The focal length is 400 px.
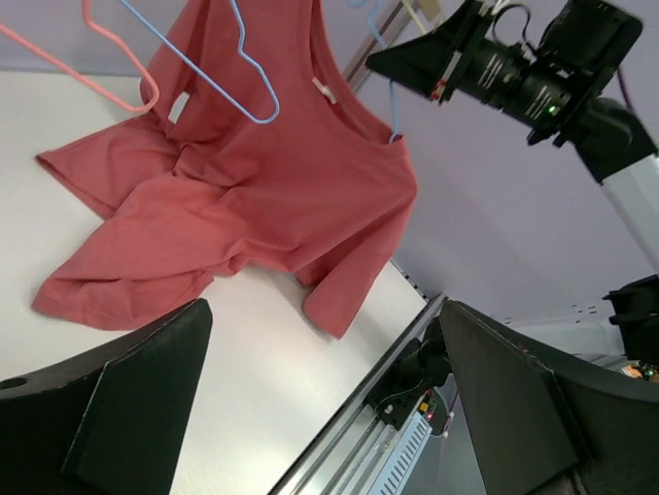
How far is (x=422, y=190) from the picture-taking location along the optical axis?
87.6cm

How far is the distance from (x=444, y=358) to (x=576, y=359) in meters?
0.54

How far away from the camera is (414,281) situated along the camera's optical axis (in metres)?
0.97

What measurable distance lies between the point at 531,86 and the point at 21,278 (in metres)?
0.58

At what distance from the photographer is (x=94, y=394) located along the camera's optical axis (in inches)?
2.95

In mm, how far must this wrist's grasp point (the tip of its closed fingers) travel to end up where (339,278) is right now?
460

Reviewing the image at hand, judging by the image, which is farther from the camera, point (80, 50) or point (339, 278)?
point (80, 50)

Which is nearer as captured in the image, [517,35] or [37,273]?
[37,273]

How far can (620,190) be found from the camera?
1.380 ft

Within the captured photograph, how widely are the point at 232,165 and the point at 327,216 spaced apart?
169 millimetres

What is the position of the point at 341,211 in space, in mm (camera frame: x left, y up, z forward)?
(-14, 55, 559)

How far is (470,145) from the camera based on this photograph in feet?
2.60

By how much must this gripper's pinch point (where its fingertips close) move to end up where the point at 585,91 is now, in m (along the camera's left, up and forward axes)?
(-0.245, 0.172, 0.231)

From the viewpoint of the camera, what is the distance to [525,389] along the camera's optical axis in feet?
0.28

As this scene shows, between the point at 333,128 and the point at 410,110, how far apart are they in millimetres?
368

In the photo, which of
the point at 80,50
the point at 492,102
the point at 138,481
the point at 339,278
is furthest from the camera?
the point at 80,50

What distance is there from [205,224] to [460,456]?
561 millimetres

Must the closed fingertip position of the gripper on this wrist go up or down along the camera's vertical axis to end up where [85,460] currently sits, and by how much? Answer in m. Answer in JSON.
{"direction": "down", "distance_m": 0.019}

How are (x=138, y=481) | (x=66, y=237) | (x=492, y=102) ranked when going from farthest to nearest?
(x=66, y=237)
(x=492, y=102)
(x=138, y=481)

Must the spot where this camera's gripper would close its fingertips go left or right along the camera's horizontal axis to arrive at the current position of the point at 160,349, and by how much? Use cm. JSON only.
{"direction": "left", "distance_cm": 4.3}

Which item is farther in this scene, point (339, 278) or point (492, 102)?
point (339, 278)

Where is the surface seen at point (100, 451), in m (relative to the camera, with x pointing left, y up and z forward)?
(0.045, -0.039, 0.077)

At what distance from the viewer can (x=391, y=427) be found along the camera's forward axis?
0.61 meters

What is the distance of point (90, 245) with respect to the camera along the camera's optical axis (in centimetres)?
48.6

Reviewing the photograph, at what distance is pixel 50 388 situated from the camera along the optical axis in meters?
0.07

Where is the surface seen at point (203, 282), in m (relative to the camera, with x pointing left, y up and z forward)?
(0.181, -0.044, 0.568)

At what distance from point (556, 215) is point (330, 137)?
500 millimetres
